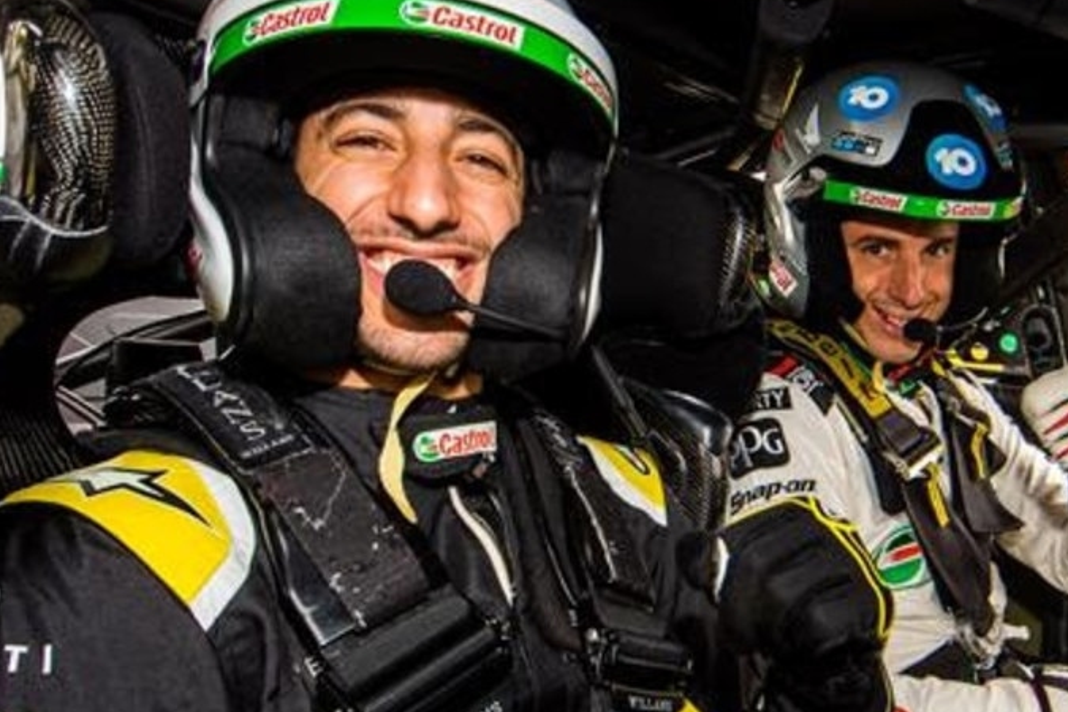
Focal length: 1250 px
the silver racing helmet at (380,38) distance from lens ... 78.7cm.
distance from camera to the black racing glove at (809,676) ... 78.2cm.
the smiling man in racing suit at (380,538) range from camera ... 67.3cm.
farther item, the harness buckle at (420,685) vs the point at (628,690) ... The point at (628,690).
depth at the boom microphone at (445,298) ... 73.0cm.
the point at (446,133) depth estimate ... 81.3cm.
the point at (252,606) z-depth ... 63.0cm.
